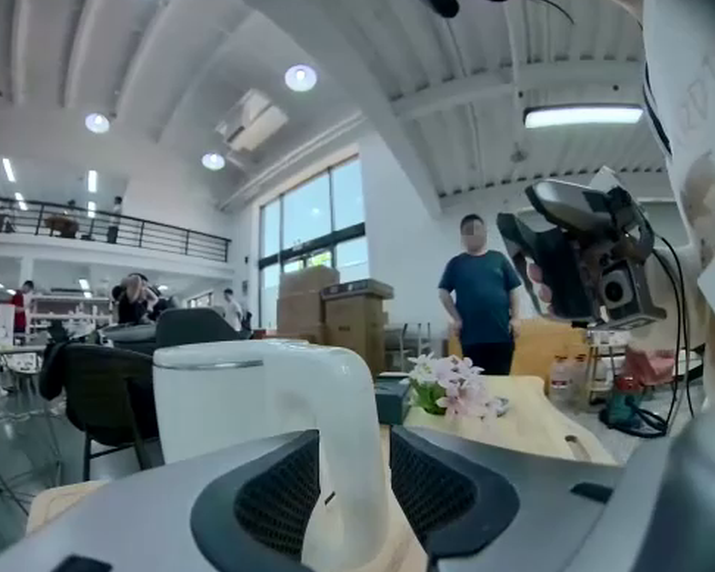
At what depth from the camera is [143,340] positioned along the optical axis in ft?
2.62

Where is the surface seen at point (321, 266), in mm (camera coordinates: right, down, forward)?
(-447, -246, 2771)

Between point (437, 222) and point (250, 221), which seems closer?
point (437, 222)

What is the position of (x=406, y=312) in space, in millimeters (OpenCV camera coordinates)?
(749, 391, 3344)

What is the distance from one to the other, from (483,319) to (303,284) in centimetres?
204.0

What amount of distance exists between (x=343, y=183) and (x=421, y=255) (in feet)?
7.97

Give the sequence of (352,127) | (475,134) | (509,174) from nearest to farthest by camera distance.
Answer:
(475,134) < (509,174) < (352,127)

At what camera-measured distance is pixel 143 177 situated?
3.77 meters

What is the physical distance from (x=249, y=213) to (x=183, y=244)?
1970 millimetres

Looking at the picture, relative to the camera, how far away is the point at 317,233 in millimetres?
4779

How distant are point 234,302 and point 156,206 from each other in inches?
136.01

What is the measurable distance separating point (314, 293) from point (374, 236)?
66.40 inches

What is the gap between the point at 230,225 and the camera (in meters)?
5.97

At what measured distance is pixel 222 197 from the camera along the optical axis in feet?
18.87

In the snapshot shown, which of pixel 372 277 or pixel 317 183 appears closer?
pixel 372 277

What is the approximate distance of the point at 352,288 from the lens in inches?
93.60

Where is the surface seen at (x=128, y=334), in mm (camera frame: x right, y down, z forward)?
(-1155, 211, 764)

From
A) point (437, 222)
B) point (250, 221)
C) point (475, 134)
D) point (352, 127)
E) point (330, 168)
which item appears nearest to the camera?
point (475, 134)

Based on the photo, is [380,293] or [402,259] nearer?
[380,293]

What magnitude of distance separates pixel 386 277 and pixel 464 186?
1760 mm

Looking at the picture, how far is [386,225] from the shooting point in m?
3.69

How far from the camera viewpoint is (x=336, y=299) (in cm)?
250.7

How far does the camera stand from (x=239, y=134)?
378.6 cm
